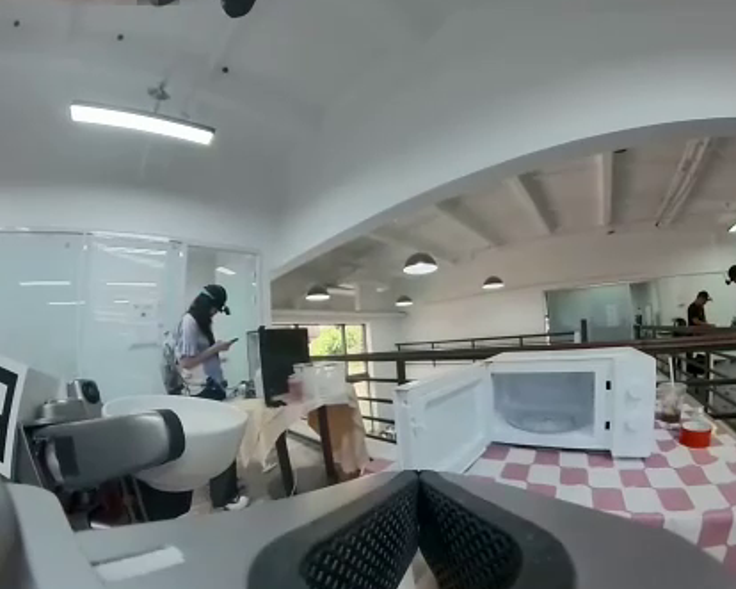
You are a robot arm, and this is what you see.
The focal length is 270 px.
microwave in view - true
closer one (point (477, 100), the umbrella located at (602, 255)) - not in this picture
